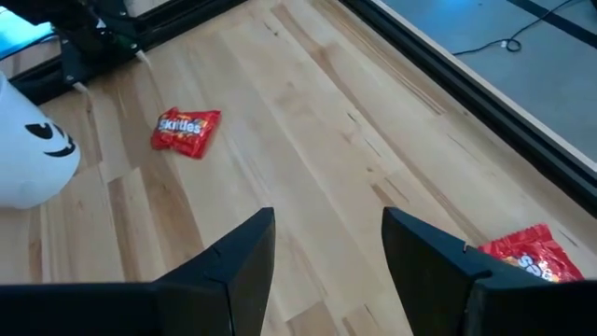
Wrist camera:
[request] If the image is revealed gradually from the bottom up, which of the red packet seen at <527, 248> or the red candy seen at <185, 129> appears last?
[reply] the red candy
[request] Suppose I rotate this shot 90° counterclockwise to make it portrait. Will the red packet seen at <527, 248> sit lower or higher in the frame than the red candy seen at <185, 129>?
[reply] higher
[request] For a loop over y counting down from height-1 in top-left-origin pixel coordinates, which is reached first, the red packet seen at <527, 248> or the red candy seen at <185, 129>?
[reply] the red packet
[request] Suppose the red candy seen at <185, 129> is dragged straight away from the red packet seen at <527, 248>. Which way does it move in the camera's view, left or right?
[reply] left
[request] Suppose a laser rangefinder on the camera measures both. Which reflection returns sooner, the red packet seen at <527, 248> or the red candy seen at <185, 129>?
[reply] the red packet
